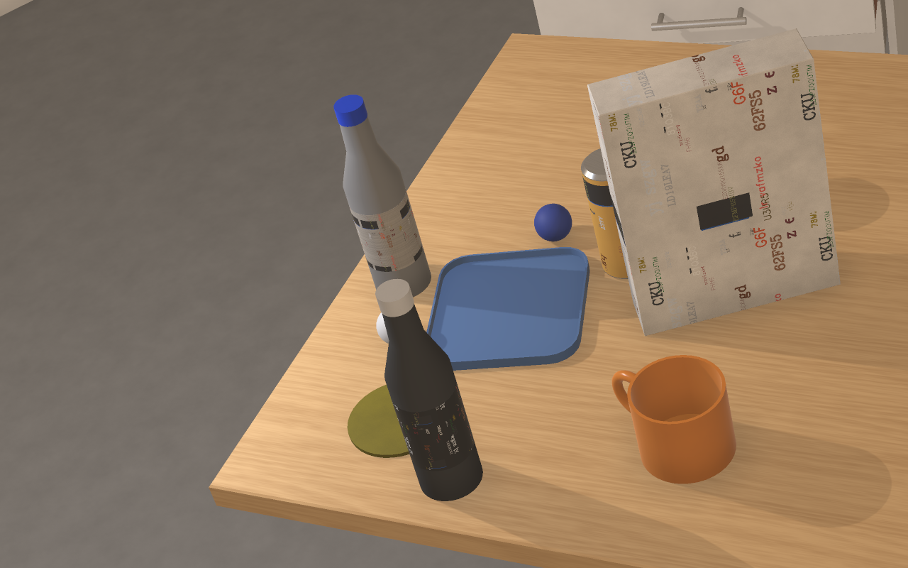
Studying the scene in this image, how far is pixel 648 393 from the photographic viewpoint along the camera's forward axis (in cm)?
171.3

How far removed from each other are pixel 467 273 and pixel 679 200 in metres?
0.306

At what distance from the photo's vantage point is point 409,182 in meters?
3.279

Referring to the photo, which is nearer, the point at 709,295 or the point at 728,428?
the point at 728,428

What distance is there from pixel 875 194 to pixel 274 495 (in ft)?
2.235

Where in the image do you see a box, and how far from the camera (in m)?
(718, 180), 1.739 m

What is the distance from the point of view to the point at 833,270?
182.5 cm

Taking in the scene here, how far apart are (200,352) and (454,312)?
3.921 ft

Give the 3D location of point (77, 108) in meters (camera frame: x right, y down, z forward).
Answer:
(-0.739, -0.343, 3.713)

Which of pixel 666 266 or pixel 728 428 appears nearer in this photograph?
pixel 728 428

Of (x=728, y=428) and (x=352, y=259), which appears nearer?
(x=728, y=428)

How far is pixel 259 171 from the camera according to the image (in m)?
3.407

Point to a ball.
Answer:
(552,222)

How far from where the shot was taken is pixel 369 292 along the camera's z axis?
1989 millimetres

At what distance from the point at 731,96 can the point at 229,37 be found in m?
2.245

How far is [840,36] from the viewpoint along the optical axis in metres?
2.789

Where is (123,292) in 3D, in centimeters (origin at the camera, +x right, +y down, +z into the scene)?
(-56.4, 1.4, 322.0)

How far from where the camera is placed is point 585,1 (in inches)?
107.05

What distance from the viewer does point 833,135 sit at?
2.020 meters
